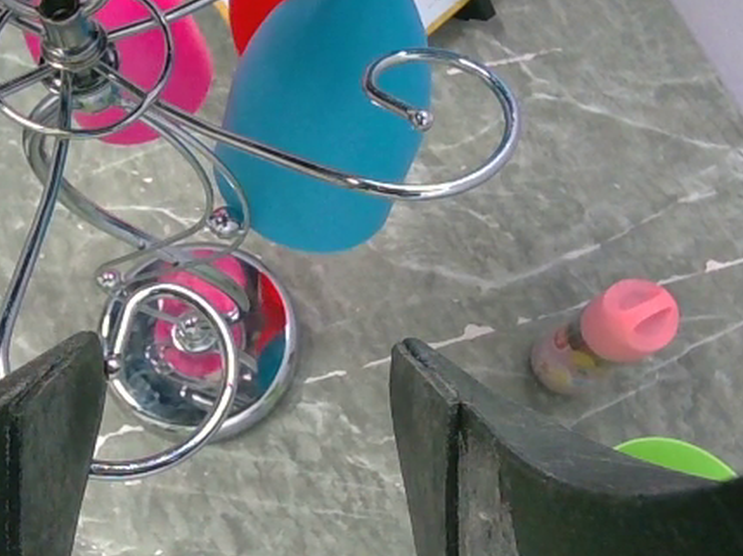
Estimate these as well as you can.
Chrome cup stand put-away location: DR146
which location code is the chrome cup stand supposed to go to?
DR146
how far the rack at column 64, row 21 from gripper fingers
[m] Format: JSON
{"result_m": 0.102}
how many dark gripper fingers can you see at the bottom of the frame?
There are two dark gripper fingers in view.
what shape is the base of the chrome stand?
Round
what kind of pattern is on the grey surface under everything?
It has a marble-like pattern with pale veins running across it.
